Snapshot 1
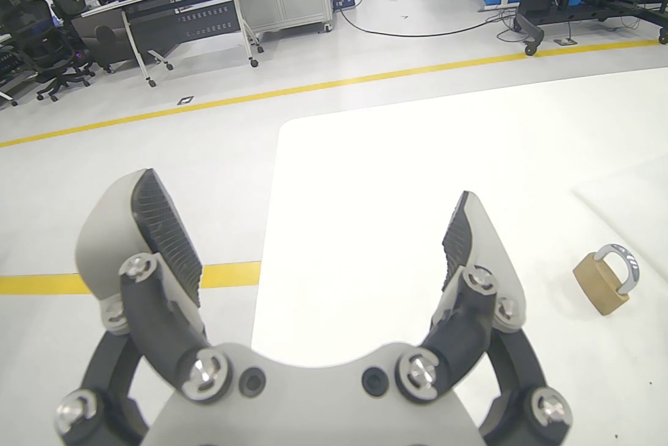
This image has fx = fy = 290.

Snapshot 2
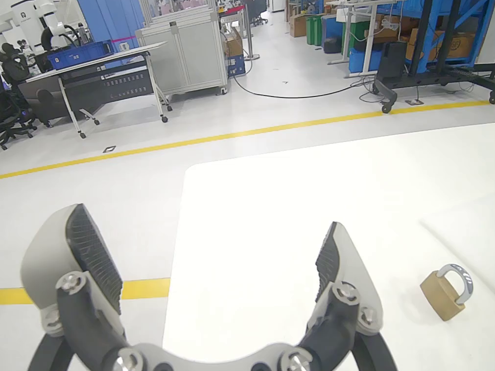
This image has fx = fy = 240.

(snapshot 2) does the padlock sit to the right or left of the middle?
right

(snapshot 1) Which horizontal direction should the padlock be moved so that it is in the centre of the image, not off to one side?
left

